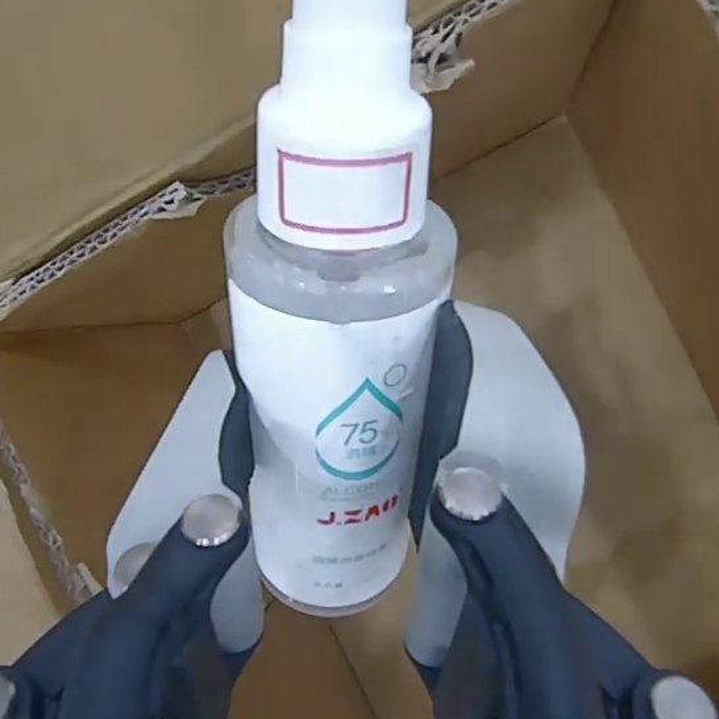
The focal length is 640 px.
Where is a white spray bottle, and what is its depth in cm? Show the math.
Location: (341, 257)
Edge pixels: (227, 255), (454, 255)
Size in pixels = 454 - 227 = 227 px
Real size ~ 3.6 cm
Distance = focal length * real size / size in pixels = 640 * 3.6 / 227 = 10.1 cm
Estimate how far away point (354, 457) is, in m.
0.114
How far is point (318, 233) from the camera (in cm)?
9.4
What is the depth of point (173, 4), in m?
0.143
